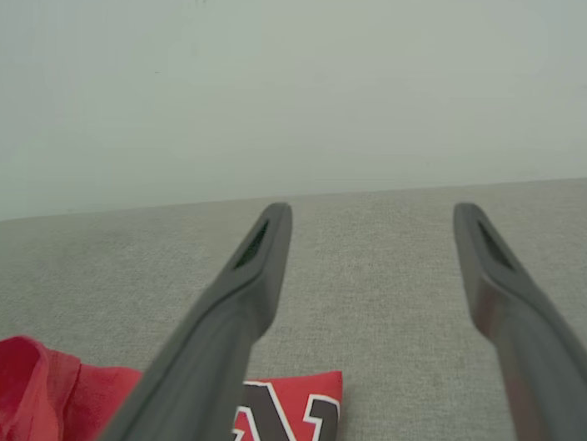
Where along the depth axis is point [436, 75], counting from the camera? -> 0.559 m
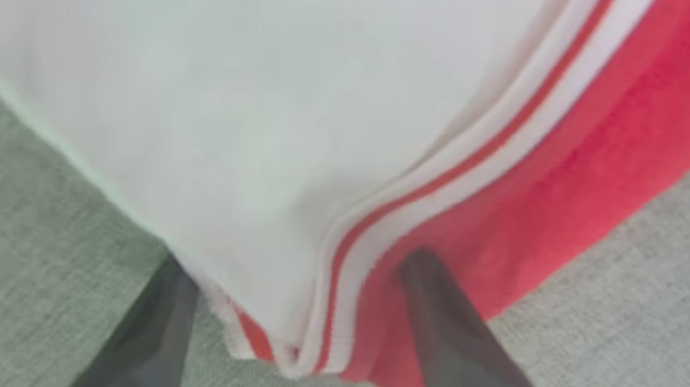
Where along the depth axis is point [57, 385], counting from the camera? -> 0.101 m
